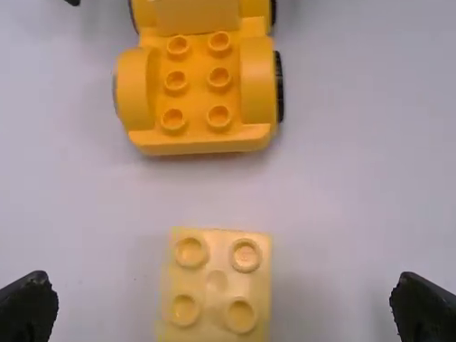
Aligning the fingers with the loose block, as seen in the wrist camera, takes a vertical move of 0.8 cm down.
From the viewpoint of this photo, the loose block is 10.1 cm away.
